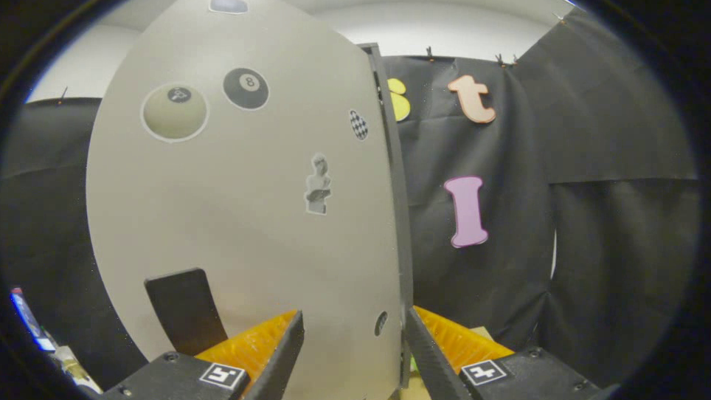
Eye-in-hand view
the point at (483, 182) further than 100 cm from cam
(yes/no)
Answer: no
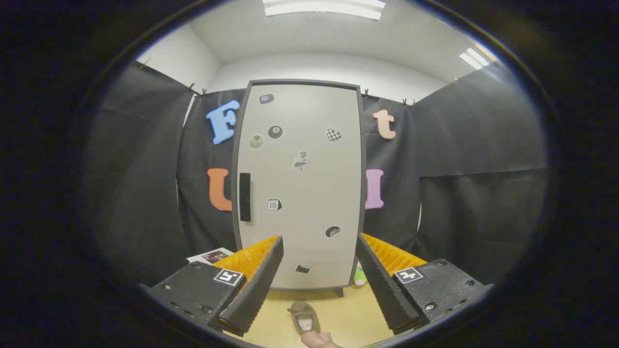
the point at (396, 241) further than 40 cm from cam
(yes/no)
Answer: yes
